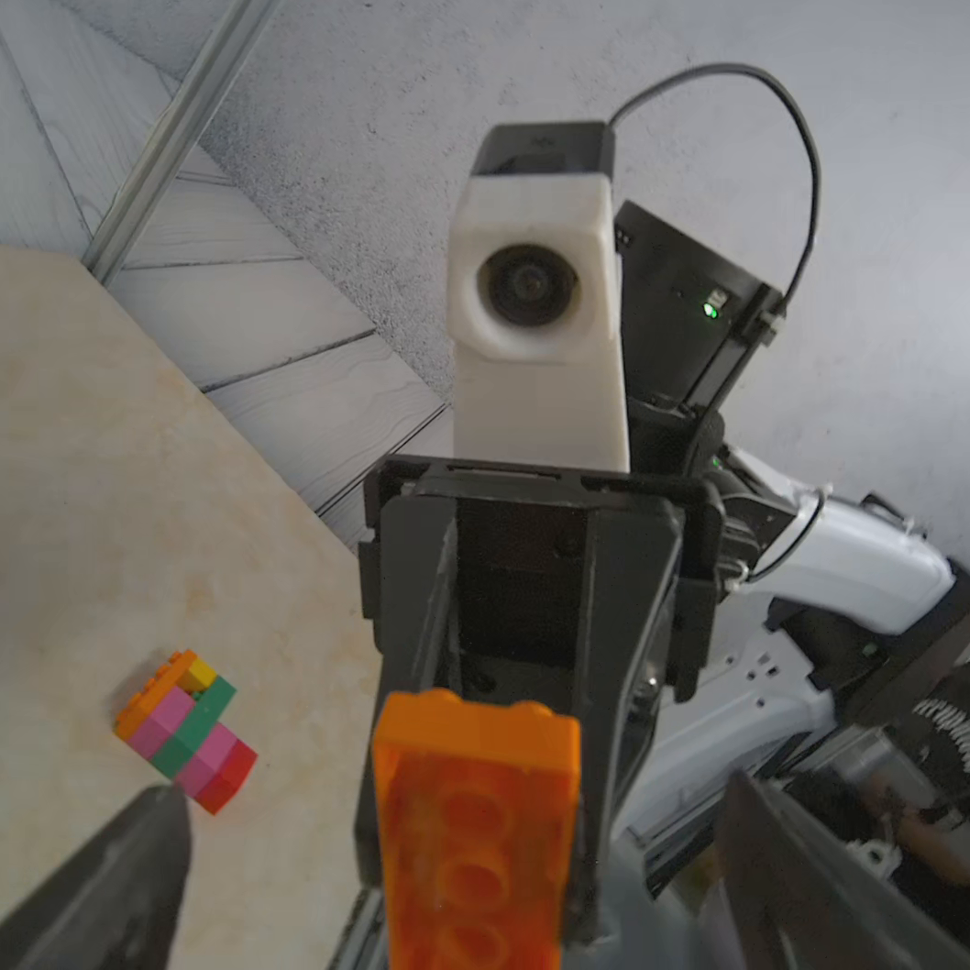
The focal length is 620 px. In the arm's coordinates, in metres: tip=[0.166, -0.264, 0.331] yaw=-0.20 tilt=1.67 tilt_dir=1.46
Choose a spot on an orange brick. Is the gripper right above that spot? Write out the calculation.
Orange brick: pixel (477, 821)
Where the gripper would land: (442, 803)
Gap right in the image: about 0.005 m
Gap up in the image: about -0.003 m
Image right, in the arm's axes = (cos(yaw), sin(yaw)) = (cos(-0.20), sin(-0.20)) = (0.980, -0.199)
Image up, in the arm's axes = (-sin(yaw), cos(yaw)) = (0.199, 0.980)
Move = gap right * image right + gap up * image up = 0.005 * (0.980, -0.199) + (-0.003) * (0.199, 0.980) = (0.004, -0.004) m
Target = tip + move = (0.166, -0.264) + (0.004, -0.004) = (0.170, -0.268) m
Length of the move = sqrt(0.004^2 + (-0.004)^2) = 0.006 m
Lined up (within 0.02 m)? 0.006 < 0.02, so yes
